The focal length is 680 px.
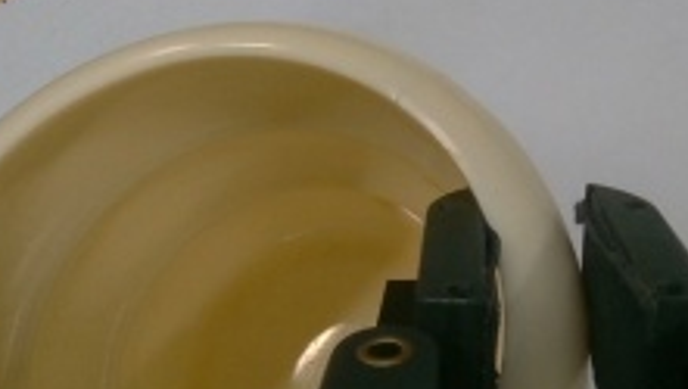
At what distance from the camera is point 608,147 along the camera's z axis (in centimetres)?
21.8

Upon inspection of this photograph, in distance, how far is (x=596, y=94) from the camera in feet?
0.751

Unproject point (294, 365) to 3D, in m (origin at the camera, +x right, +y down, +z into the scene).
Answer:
(-0.012, 0.043, 0.172)

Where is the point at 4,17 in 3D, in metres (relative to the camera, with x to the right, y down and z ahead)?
(-0.135, -0.072, 0.302)

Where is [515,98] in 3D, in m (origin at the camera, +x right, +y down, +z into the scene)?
(0.061, -0.034, 0.235)

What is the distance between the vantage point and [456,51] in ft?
0.822

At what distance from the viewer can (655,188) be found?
208 millimetres

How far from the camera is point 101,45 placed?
11.22 inches

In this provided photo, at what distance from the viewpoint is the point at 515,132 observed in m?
0.229

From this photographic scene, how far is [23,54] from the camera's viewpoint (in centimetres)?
29.0

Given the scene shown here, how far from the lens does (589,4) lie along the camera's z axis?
248mm

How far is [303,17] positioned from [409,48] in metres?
0.046

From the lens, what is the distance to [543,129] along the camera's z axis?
22.7 cm
